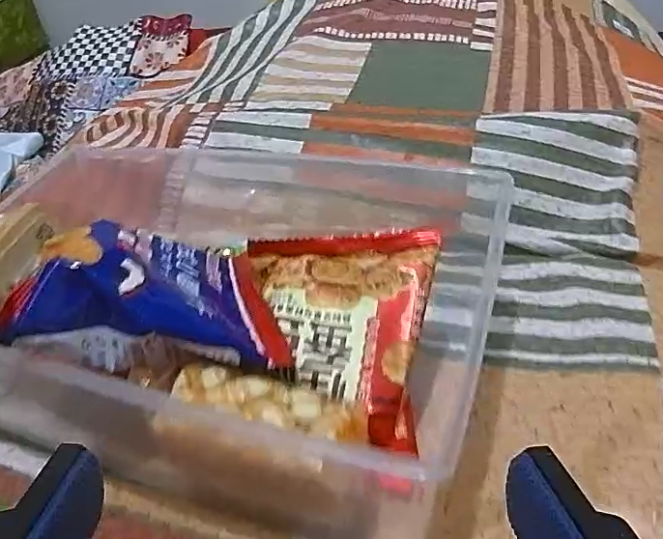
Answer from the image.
The point at column 16, row 256 is how far from the point at column 274, row 43 in centimeters? Tell me briefly. 39.2 cm
At what distance from the camera does the point at column 658, row 130 appear in centimeters? Tell me briefly. The camera is 39.6 cm from the point at column 658, row 130.
What's the z-distance of the point at column 274, row 43 from the camera in centimeters? Tell me briefly. It's roughly 56.4 cm from the lens.
How much deeper does the point at column 21, row 30 sit in the image than the point at column 641, row 335 in centimeters? Tell me briefly. Estimated 128.4 cm.
Estimate how far from the lens the point at column 250, row 296 is. Measure in centimeters. Tell me briefly. 24.0 cm or so.
What distance separates the point at column 390, row 482 from the camera in centimeters? Tell me briefly. Estimated at 15.7 cm.
What's the distance from my viewpoint to the point at column 16, row 256 in centimeters? Tell me briefly. Roughly 25.1 cm from the viewpoint.
How much distance lies between the point at column 658, row 130 and the point at column 641, row 335, point to point in centimeters? Tell me briefly. About 21.2 cm.
